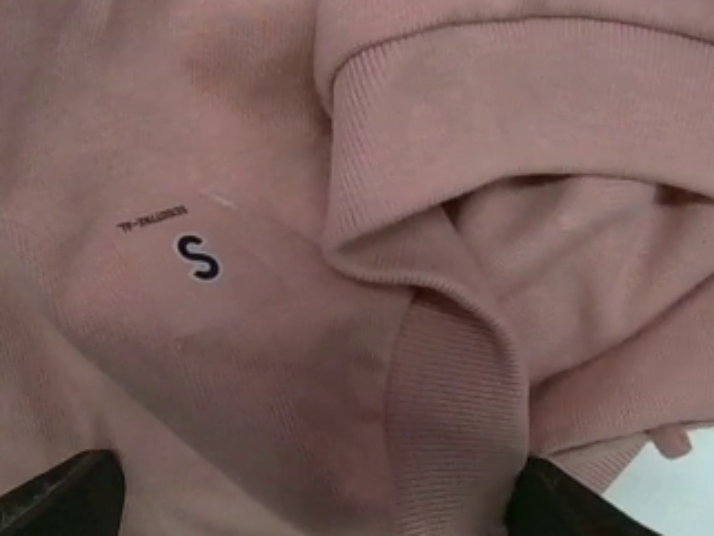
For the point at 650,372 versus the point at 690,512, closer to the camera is the point at 650,372.
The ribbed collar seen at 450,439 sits 0.135 m from the camera.
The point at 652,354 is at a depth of 0.144 m.
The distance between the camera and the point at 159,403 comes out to 0.134 m.
